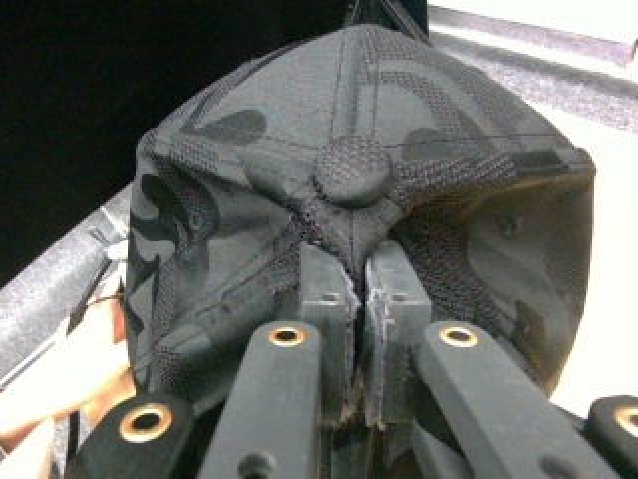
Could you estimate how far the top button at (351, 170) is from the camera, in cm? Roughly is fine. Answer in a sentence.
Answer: It's roughly 9 cm from the lens.
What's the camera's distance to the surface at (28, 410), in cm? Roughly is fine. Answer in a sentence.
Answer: The camera is 34 cm from the surface at (28, 410).
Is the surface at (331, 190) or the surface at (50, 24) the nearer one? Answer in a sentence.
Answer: I'd say the surface at (331, 190).
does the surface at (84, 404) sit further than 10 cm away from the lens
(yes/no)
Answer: yes
